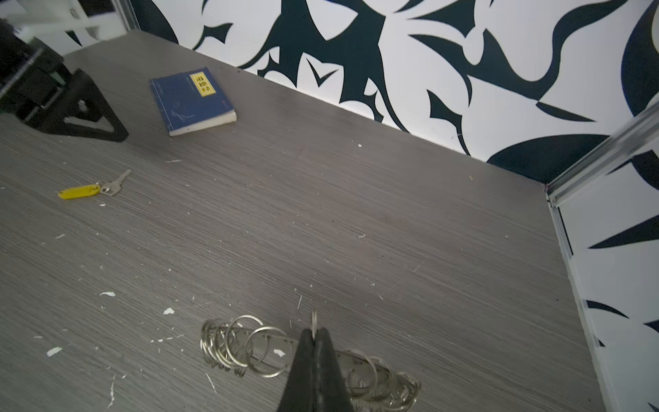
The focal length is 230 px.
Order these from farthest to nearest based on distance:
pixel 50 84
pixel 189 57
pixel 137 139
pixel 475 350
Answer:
pixel 189 57 > pixel 137 139 > pixel 475 350 > pixel 50 84

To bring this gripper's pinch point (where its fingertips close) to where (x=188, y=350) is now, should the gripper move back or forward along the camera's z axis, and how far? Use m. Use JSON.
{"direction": "forward", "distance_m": 0.158}

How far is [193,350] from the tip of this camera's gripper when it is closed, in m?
0.227

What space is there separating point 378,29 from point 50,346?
668mm

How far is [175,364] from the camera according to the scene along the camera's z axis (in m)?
0.244

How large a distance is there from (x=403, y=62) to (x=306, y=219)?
38.9 cm

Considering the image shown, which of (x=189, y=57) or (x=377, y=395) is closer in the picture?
(x=377, y=395)

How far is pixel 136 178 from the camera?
1.217 ft

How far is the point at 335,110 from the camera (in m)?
0.561

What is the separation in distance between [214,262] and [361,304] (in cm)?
20.3

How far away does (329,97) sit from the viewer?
0.603 meters

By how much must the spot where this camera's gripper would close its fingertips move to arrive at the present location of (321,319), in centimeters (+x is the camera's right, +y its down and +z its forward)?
(0.8, 7.9, 19.3)

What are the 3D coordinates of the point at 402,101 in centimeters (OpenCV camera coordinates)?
(20.5, -23.5, 54.1)

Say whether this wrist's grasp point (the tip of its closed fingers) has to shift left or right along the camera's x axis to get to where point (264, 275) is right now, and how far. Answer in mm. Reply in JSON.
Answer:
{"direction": "left", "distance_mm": 66}

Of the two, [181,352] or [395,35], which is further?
[395,35]

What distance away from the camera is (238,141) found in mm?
450

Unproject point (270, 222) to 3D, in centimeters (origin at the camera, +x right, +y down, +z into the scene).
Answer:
(-6.9, 2.1, 35.7)

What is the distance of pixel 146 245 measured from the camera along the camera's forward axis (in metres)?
0.313

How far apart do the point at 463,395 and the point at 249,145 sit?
470 millimetres

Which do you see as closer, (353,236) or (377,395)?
(377,395)

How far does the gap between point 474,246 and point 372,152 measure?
0.246 meters

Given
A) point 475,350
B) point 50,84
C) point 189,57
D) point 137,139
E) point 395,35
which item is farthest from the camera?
point 189,57

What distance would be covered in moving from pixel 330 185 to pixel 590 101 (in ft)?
1.611

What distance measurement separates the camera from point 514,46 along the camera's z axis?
411mm

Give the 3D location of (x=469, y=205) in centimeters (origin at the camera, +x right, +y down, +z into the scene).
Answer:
(29.2, -0.4, 43.6)

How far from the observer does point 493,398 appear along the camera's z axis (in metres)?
0.264

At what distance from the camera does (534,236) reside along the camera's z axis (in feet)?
1.359
